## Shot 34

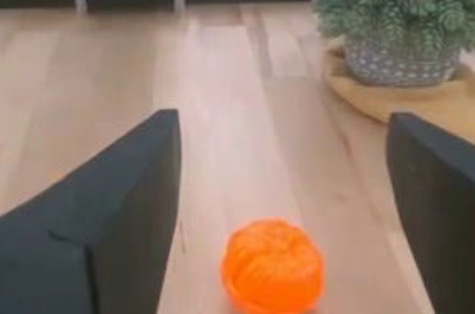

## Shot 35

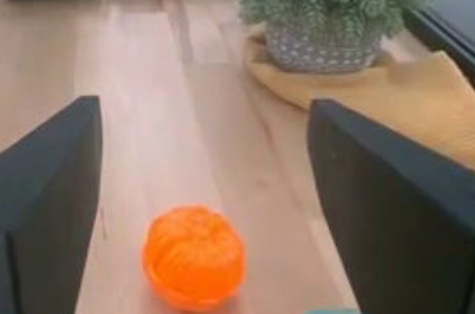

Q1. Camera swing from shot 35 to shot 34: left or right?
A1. Left.

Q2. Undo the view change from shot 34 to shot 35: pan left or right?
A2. Left.

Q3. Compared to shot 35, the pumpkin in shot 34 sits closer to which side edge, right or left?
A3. Right.

